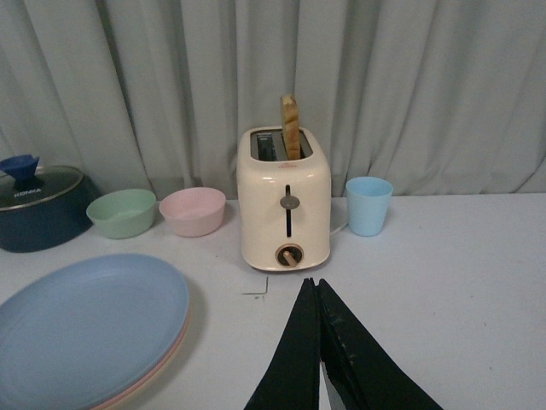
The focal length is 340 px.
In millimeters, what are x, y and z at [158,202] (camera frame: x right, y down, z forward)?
(-237, -15, 700)

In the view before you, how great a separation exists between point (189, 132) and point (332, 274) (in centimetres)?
35.5

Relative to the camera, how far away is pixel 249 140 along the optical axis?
21.26 inches

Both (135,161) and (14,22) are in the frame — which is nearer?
(14,22)

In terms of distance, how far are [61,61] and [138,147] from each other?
0.176 metres

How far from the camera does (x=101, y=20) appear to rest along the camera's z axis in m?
0.521

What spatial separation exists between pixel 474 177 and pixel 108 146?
70.1 centimetres

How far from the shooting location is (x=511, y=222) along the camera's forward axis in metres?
0.601

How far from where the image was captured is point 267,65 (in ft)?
1.788

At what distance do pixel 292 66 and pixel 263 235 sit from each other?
0.937ft

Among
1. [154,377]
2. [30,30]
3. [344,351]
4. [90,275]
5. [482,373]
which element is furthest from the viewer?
[30,30]

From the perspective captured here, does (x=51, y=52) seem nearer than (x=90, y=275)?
No

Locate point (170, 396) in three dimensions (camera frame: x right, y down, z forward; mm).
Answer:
(-103, 186, 335)

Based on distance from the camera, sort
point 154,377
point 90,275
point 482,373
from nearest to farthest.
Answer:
1. point 154,377
2. point 482,373
3. point 90,275

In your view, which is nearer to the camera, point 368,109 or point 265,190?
point 265,190

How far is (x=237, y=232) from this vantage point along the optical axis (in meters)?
0.600

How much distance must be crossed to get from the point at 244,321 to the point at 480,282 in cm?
33.4

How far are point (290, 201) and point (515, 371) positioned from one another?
0.303 m

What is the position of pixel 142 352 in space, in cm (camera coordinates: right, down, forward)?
(-14.5, 15.8, 37.2)

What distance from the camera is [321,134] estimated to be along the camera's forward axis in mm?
593

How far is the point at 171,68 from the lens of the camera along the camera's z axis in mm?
542

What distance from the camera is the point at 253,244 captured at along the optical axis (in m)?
0.472

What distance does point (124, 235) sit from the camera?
23.09 inches
